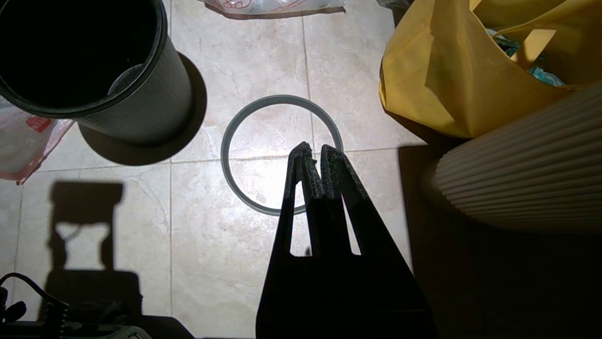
The actual distance between the spot at column 6, row 104 and the spot at column 244, row 110 is close to 42.9cm.
The spot at column 537, row 12 appears at a camera distance of 45.8cm.
As for the spot at column 240, row 321 and the spot at column 356, row 61, the farther away is the spot at column 356, row 61.
Of the two, the spot at column 501, row 263 and the spot at column 6, row 104, the one nearest the camera is the spot at column 6, row 104.
Of the spot at column 515, row 171 and the spot at column 244, row 110, the lower depth value goes to the spot at column 515, row 171.
